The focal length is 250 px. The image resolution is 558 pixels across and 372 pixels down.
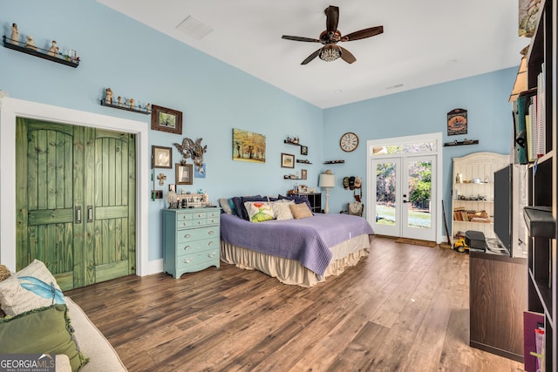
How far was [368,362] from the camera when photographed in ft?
5.83

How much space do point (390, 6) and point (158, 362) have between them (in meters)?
4.18

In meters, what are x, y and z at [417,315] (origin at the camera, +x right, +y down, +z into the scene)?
(1.32, 1.24, 2.41)

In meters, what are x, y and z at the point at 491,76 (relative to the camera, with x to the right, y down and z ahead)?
(3.97, -2.06, 4.74)

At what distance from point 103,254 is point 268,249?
6.88 feet

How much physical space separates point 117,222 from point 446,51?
5.51 m

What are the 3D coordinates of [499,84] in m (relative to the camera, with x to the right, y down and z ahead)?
(4.07, -1.87, 4.68)

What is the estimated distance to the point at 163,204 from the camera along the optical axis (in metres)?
3.64

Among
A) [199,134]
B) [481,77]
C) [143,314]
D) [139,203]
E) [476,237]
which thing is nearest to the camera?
[476,237]

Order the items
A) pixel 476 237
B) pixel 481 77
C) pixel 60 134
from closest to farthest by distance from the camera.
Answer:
pixel 476 237 < pixel 60 134 < pixel 481 77

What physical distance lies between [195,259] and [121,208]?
119 cm

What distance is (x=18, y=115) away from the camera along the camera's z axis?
2512mm

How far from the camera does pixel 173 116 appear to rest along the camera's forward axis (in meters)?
3.73

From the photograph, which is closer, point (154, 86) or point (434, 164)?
point (154, 86)

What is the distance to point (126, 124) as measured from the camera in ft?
10.7

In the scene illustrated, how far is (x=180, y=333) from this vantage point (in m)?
2.12

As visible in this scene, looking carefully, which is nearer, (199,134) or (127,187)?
(127,187)

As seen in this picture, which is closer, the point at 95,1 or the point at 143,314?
the point at 143,314

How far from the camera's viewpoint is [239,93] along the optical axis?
4719 millimetres

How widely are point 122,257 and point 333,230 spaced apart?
286 cm

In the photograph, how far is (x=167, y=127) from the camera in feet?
12.0

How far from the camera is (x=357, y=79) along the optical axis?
5105 millimetres

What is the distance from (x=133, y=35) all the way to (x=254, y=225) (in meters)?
3.00
